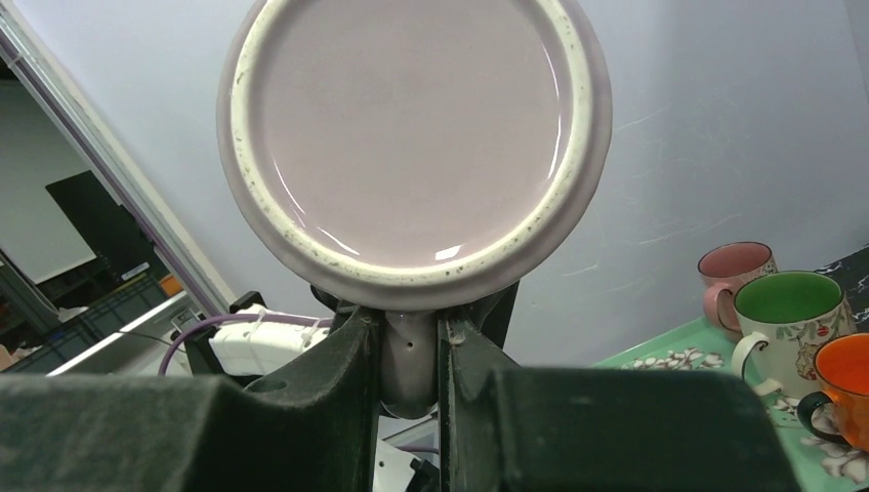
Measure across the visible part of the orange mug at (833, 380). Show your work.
Real size ≈ 9.7 cm
Edges: (833, 340), (833, 442)
Apparent size = 442 - 340 = 102 px
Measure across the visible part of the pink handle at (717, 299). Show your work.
Real size ≈ 5.6 cm
Edges: (715, 284), (723, 328)
Apparent size = √((723 - 715)² + (328 - 284)²) = 45 px
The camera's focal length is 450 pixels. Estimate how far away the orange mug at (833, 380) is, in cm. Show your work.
Depth = focal length × real size / apparent size = 450 × 9.7 / 102 = 42.8 cm
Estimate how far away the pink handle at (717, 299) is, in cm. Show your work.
Depth = focal length × real size / apparent size = 450 × 5.6 / 45 = 56.0 cm
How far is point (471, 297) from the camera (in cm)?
11.2
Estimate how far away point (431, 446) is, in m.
0.748
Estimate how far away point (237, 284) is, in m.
0.757
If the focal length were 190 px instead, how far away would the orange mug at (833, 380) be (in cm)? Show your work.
Depth = focal length × real size / apparent size = 190 × 9.7 / 102 = 18.1 cm
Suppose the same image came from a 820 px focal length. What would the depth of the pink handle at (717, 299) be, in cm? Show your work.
Depth = focal length × real size / apparent size = 820 × 5.6 / 45 = 102.0 cm
